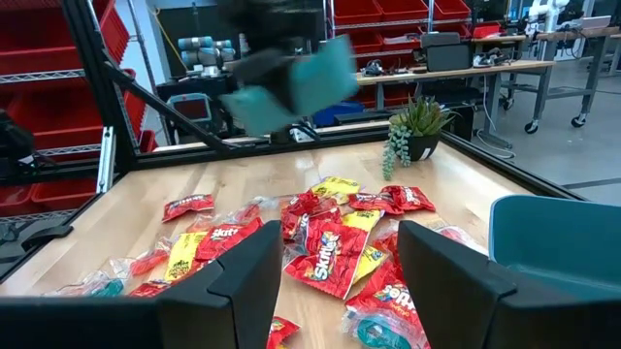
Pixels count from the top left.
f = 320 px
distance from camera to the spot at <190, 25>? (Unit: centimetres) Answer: Around 289.5 cm.
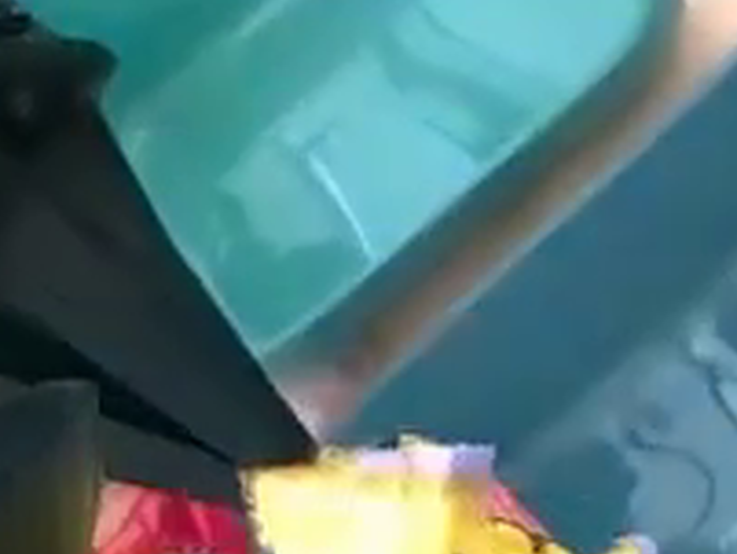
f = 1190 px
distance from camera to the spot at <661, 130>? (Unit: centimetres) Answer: Around 26.0 cm.
